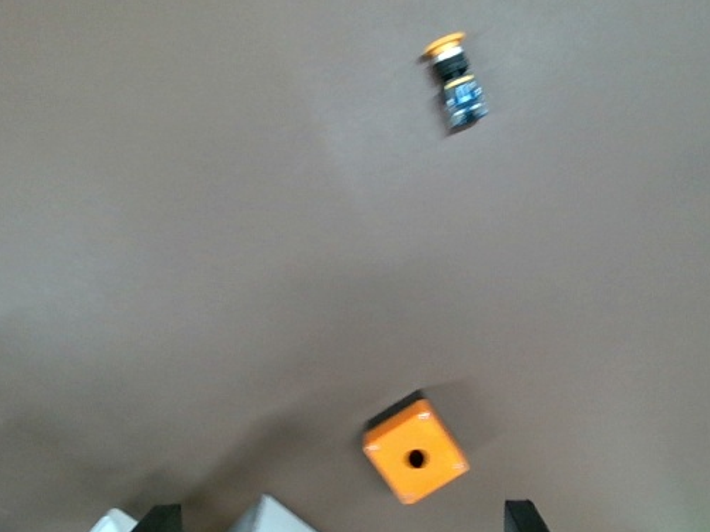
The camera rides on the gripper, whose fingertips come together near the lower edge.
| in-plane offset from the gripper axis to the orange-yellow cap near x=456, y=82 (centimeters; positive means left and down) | (-8, -23) |
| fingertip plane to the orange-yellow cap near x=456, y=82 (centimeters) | 35 |
